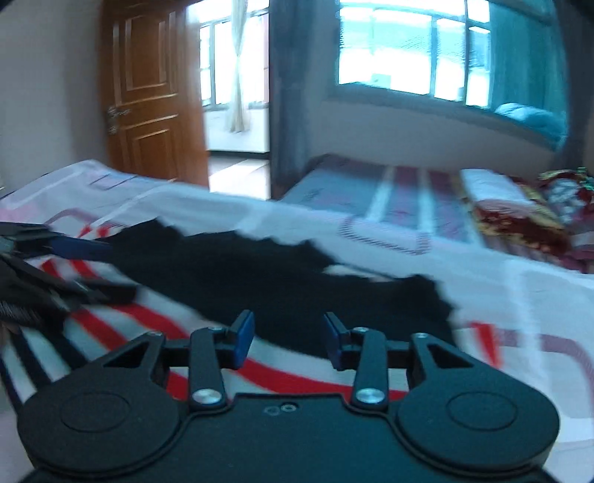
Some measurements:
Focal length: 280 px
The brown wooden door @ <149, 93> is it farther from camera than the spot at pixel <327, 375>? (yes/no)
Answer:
Yes
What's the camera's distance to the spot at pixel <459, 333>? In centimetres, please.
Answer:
18.0 centimetres from the camera.
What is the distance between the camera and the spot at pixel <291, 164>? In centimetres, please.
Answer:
Looks like 167.4 centimetres.
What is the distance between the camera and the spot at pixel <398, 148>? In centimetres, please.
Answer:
Roughly 153.5 centimetres from the viewpoint.
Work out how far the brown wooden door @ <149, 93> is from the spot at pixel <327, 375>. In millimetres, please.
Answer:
I'd say 2077 millimetres.
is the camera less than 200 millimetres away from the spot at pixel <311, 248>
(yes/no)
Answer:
No
